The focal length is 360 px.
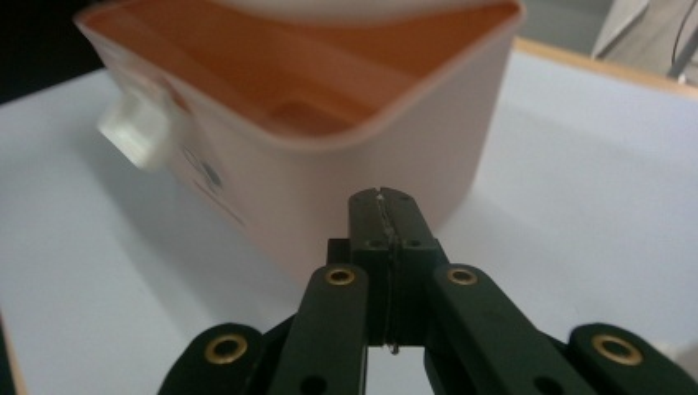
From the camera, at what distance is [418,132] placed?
0.479 ft

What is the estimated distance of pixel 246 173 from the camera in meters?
0.156

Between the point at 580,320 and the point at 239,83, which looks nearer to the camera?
the point at 580,320

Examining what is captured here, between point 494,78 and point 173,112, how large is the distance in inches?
6.14

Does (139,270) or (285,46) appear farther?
(285,46)

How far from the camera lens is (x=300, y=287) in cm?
22.0

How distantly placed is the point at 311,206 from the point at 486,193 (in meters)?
0.171

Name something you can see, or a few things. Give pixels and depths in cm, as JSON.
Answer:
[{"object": "small white latch", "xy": [139, 127], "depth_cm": 16.6}, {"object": "pink box", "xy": [346, 155], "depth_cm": 11.7}]

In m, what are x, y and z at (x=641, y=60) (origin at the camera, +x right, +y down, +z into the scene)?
(1.315, -0.615, 1.595)

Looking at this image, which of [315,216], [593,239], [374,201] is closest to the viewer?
[374,201]

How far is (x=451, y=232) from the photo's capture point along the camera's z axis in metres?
0.240

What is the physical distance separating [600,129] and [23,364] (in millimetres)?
439

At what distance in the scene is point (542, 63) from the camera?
388 mm

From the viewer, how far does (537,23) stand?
4.969 feet

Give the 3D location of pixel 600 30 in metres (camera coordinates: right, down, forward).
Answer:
(0.979, -0.649, 1.381)

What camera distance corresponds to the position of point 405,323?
7.8 cm

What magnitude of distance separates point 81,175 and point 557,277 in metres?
0.379

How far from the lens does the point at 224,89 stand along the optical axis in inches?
12.12
